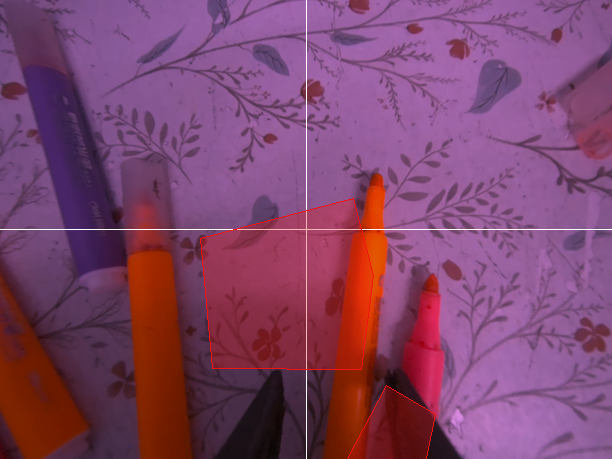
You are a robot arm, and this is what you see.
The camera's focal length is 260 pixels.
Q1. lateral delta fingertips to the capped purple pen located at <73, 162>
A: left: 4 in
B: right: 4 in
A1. A

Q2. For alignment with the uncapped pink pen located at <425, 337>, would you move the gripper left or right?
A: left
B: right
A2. B

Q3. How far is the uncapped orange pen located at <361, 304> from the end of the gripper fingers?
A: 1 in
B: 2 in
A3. A

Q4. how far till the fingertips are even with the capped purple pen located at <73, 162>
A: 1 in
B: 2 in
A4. B

